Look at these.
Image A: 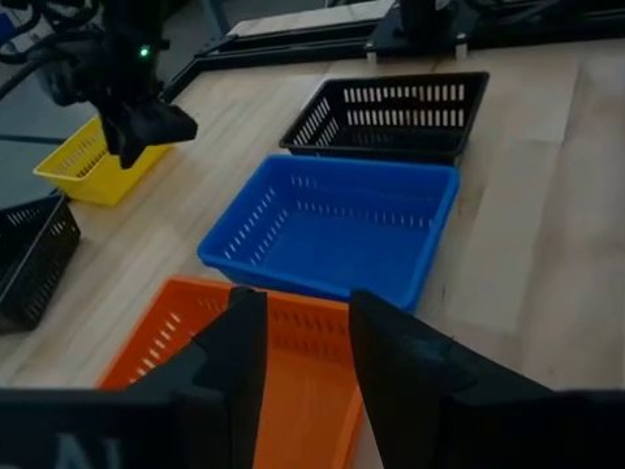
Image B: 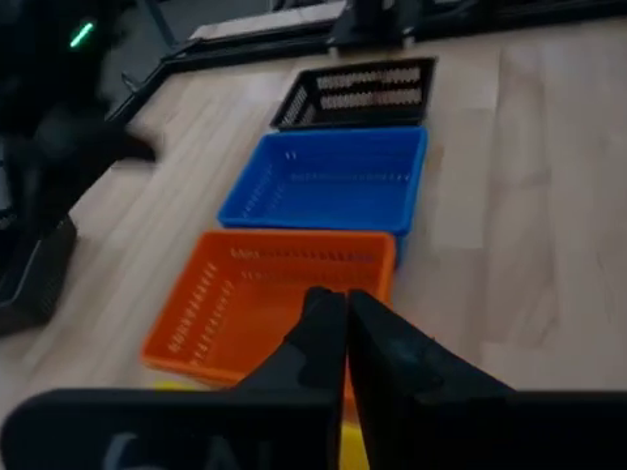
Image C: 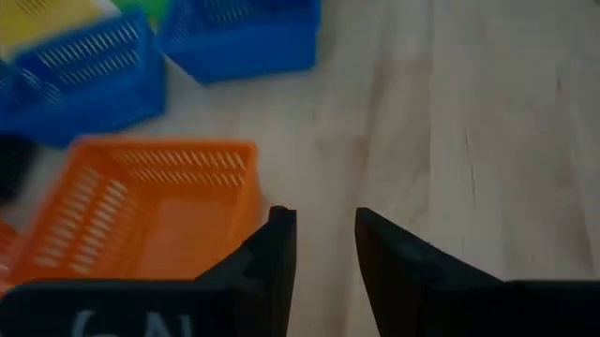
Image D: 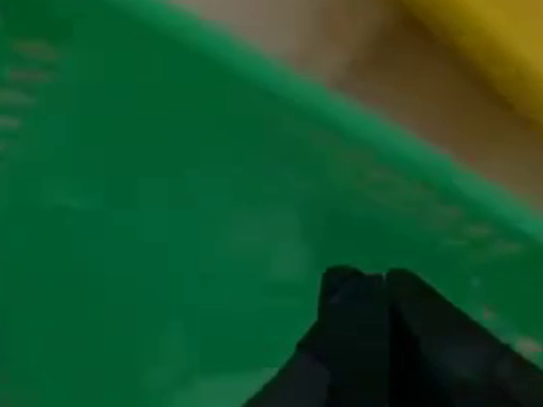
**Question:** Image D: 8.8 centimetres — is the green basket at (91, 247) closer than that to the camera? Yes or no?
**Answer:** No.

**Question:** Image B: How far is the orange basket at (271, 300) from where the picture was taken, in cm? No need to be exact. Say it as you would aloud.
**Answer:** Thirty-five centimetres.

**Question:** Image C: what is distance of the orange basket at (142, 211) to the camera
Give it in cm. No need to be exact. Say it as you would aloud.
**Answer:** Twenty-six centimetres.

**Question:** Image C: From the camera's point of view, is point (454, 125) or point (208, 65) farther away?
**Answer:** Point (208, 65).

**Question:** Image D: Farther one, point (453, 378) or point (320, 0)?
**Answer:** Point (320, 0).

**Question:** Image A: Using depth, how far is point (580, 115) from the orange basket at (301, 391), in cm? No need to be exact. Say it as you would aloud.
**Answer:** Thirty-four centimetres.

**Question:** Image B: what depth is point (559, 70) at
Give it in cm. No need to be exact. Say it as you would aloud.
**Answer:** Forty-seven centimetres.

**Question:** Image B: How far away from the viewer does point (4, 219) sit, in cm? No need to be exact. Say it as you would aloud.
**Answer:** Forty-nine centimetres.

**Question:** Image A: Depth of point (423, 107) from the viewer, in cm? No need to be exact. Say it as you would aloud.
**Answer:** Forty-two centimetres.

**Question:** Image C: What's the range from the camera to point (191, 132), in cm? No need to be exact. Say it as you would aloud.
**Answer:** Twenty-nine centimetres.

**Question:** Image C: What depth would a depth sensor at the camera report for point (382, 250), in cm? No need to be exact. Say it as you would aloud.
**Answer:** Eight centimetres.

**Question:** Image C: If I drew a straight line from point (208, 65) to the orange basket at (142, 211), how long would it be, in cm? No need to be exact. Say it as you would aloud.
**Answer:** Fifteen centimetres.

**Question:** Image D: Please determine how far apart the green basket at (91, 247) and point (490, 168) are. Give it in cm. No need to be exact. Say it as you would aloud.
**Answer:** Eleven centimetres.

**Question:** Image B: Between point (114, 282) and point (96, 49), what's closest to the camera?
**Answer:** Point (96, 49).

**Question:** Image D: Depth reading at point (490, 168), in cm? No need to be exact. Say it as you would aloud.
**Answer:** Seventeen centimetres.

